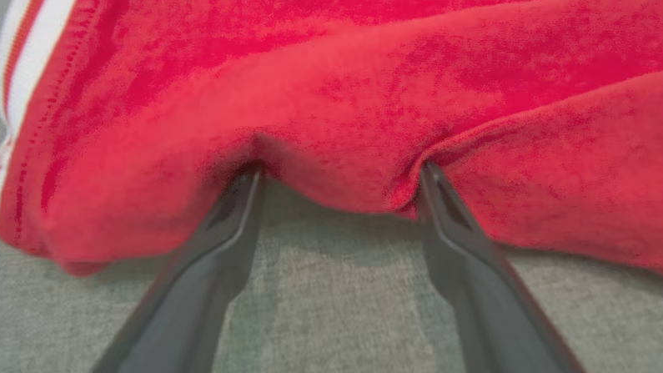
distance from camera to the surface at [380, 183]? -> 10.3 centimeters
Depth of the surface at [128, 85] from the viewer? -> 11.3 centimeters
Tell me if the surface at [392, 319] is nearer to the camera than 6.2 centimeters. (yes/no) -> no
Could you work out the distance between the surface at [146, 246] and the surface at [474, 43]? -> 10.2 centimeters
The surface at [474, 43] is how far from the camera? -> 10.9 centimeters
How far back from the lens is the surface at [245, 7]? -> 12.5 centimeters
is the surface at [146, 246] closer than 20 centimeters to the camera
(yes/no) -> yes
